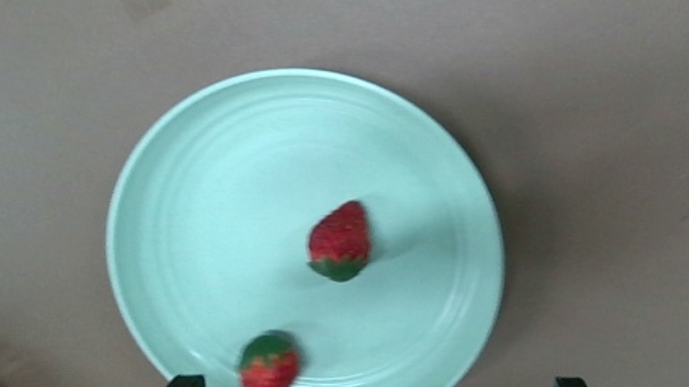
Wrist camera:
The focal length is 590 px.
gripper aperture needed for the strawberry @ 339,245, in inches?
About 1.2 inches.

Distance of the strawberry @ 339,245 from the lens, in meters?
About 0.281 meters.

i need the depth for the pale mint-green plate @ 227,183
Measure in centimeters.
About 30.3 centimeters.

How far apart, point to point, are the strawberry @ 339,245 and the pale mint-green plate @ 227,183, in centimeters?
About 7.1 centimeters.

